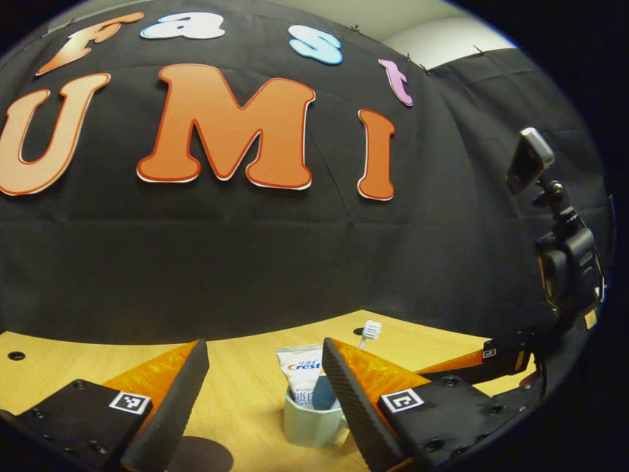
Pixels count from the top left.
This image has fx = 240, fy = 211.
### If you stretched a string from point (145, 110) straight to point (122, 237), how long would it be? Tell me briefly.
Approximately 29.8 cm.

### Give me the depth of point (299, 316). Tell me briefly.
About 57.8 cm.

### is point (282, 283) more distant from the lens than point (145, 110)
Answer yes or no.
yes

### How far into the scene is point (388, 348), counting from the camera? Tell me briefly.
Roughly 47.1 cm.

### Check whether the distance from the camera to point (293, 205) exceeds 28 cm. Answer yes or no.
yes

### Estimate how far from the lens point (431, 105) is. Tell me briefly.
85.6 cm from the camera.

